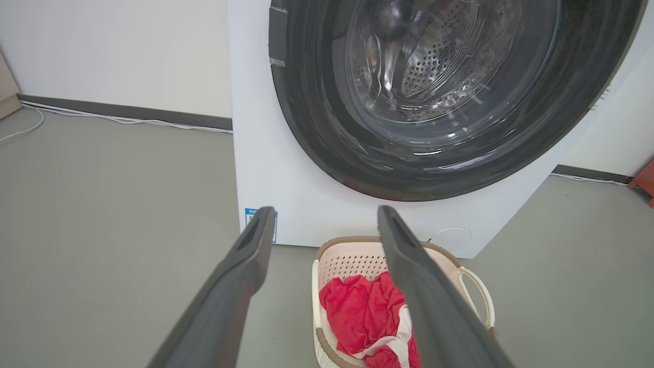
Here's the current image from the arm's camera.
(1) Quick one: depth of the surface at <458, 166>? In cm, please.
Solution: 49 cm
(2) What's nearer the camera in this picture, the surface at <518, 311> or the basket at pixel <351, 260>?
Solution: the basket at pixel <351, 260>
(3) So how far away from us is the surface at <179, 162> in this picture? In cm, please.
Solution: 77 cm
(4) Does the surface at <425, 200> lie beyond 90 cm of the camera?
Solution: no
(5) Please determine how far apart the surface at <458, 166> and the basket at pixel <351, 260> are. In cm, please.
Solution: 28 cm
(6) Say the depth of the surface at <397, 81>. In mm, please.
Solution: 442 mm
